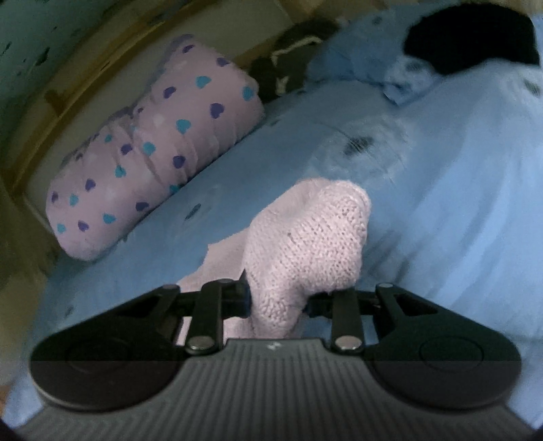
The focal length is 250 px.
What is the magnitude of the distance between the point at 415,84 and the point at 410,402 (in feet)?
1.53

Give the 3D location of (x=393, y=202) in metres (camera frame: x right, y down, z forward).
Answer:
(0.116, -0.009, 0.230)

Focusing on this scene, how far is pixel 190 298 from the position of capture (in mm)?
84

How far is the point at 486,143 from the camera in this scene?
19.5cm

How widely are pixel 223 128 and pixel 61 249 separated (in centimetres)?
137.4

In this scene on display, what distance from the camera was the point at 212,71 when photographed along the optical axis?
0.64 metres

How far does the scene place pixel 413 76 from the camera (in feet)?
1.19

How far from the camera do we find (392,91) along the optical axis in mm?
393

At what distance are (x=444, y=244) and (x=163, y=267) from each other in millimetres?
438

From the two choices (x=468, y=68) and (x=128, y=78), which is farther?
(x=128, y=78)

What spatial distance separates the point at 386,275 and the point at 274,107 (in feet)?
2.73

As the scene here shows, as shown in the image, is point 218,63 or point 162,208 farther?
point 162,208

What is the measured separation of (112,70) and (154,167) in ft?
2.41

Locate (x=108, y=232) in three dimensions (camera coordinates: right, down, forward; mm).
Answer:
(-555, 70, 705)

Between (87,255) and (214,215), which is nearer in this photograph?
(214,215)

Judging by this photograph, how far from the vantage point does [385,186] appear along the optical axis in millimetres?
253

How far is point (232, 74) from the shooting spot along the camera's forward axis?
2.141ft

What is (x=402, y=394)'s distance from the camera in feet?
0.12

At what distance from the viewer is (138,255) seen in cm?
55.2

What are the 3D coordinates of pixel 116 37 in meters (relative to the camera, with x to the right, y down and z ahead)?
(-0.788, -0.861, 0.842)

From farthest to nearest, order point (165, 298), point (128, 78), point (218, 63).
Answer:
point (128, 78), point (218, 63), point (165, 298)

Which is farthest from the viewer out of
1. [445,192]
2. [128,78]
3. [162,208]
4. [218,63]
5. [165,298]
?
[128,78]

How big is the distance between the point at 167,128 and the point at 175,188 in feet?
0.63
